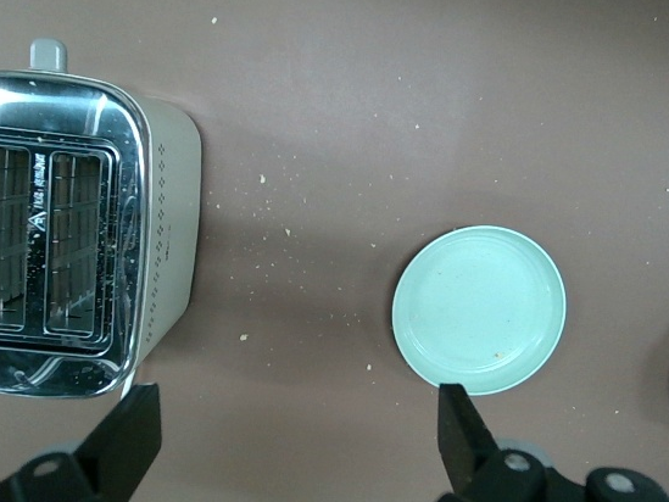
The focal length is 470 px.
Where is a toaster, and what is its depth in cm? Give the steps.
Location: (67, 188)
Edges: (61, 396), (72, 75)
Apparent size = √((72 - 61)² + (396 - 75)²) = 321 px
Actual size ≈ 24.3 cm
Distance = focal length × actual size / apparent size = 470 × 24.3 / 321 = 35.6 cm
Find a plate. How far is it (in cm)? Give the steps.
Location: (479, 297)
Edges: (397, 288), (561, 329)
Apparent size = √((561 - 397)² + (329 - 288)²) = 169 px
Actual size ≈ 19.9 cm
Distance = focal length × actual size / apparent size = 470 × 19.9 / 169 = 55.3 cm
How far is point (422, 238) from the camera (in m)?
0.542
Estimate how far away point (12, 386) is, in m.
0.360
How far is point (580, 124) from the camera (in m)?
0.531
